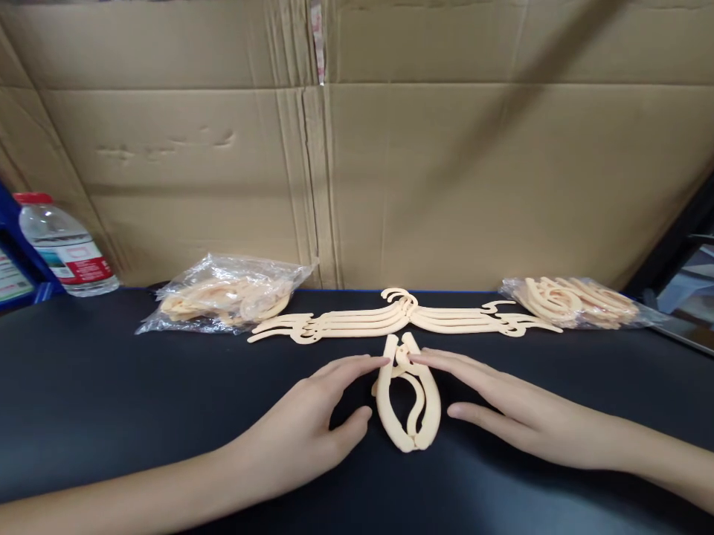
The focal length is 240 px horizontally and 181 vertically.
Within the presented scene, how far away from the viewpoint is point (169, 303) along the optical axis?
1.154ft

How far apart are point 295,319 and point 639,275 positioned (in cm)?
68.0

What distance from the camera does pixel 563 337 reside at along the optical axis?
32.8cm

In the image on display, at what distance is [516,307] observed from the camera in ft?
1.328

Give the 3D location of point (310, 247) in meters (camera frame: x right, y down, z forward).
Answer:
(-0.088, -0.051, 0.456)

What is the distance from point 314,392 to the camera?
182 millimetres

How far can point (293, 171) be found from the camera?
1.297ft

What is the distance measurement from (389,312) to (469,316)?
12.9 centimetres

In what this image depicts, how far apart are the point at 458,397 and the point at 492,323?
0.604 ft

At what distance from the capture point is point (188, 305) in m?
0.349

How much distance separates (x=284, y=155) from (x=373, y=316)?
366 mm

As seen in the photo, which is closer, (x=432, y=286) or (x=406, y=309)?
(x=406, y=309)

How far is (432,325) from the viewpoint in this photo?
0.346 metres

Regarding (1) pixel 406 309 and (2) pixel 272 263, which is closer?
(1) pixel 406 309

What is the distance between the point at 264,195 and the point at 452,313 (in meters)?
0.412

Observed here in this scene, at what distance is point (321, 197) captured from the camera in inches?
15.84

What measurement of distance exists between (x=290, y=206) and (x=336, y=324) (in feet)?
0.910

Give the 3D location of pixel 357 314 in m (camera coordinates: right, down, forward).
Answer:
(0.001, 0.099, 0.374)

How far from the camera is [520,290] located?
1.490ft

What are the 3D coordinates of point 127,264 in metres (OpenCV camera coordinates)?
(-0.454, -0.007, 0.499)
